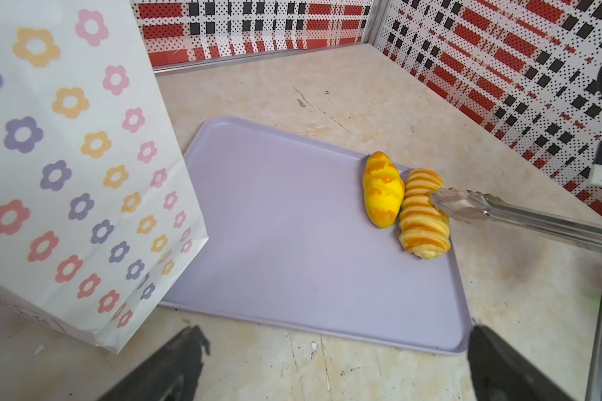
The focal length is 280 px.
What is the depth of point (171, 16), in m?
0.487
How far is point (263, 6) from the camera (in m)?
0.587
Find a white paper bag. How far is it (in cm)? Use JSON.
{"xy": [41, 131], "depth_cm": 11.7}
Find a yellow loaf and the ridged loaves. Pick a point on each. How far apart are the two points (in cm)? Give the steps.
Yellow loaf: pixel (382, 190), depth ≈ 38.7 cm
Ridged loaves: pixel (423, 213), depth ≈ 37.5 cm
Difference in the image plane ≈ 6.0 cm
Depth difference = 38.7 - 37.5 = 1.2 cm
Total distance = √(difference in the image plane² + depth difference²) = √(6.0² + 1.2²) = 6.1 cm
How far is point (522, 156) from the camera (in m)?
0.635
